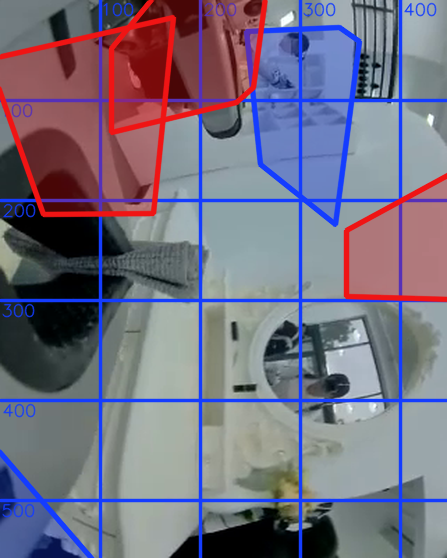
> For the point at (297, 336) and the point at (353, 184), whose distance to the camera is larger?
It would be the point at (353, 184).
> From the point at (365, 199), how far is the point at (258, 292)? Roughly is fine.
92 centimetres or so.
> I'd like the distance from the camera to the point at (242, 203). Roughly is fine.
Looks like 126 centimetres.
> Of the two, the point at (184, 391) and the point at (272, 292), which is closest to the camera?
Pretty sure it's the point at (184, 391).
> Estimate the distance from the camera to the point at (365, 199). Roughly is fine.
About 107 centimetres.
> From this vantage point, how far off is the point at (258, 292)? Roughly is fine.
It's about 85 centimetres away.
